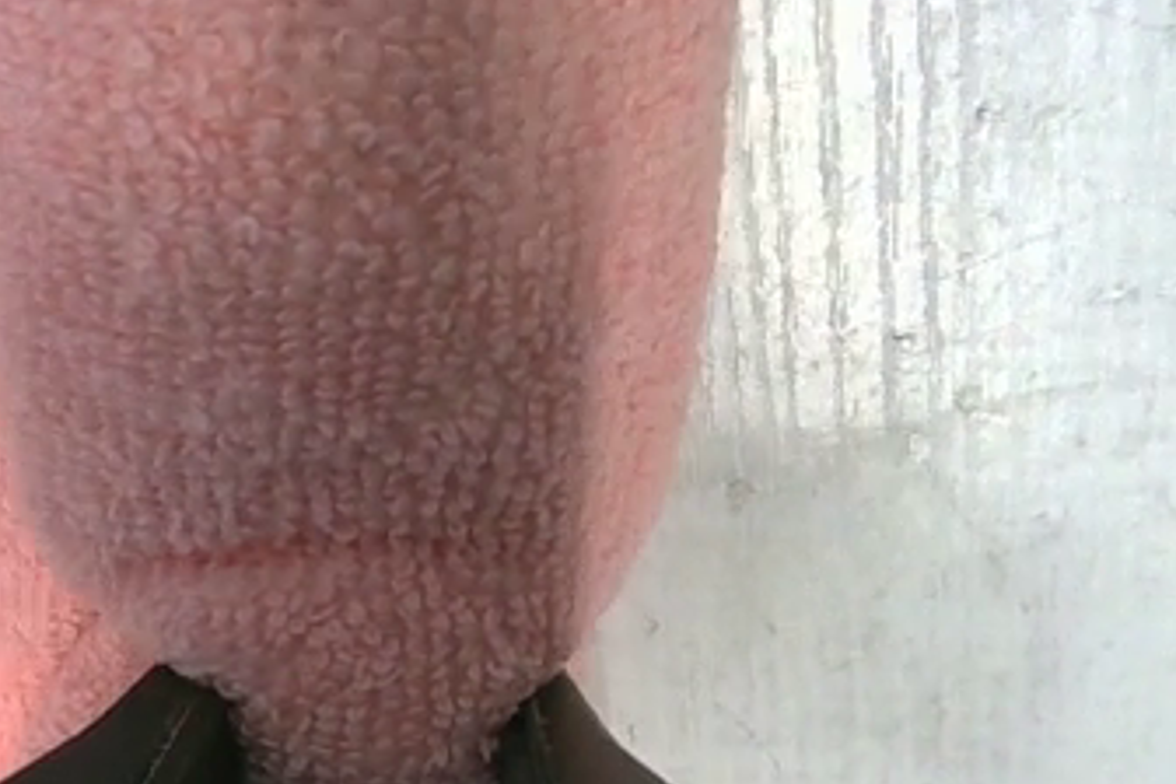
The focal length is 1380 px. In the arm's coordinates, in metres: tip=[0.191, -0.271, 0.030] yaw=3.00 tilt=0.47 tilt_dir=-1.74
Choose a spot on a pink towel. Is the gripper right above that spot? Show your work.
Pink towel: at (120, 201)
Where the gripper would land: (373, 657)
Offset right in the picture ≈ -0.019 m
Offset up in the picture ≈ 0.054 m
Picture right, in the arm's axes = (cos(yaw), sin(yaw)) = (cos(3.00), sin(3.00)) = (-0.990, 0.141)
Picture up, in the arm's axes = (-sin(yaw), cos(yaw)) = (-0.141, -0.990)
Move = offset right × picture right + offset up × picture up = -0.019 × (-0.990, 0.141) + 0.054 × (-0.141, -0.990) = (0.011, -0.056) m
New position = tip + move = (0.191, -0.271) + (0.011, -0.056) = (0.202, -0.327) m
Length of the move = √(0.011² + (-0.056)²) = 0.057 m
Lined up (within 0.02 m)? 0.057 ≥ 0.02, so no
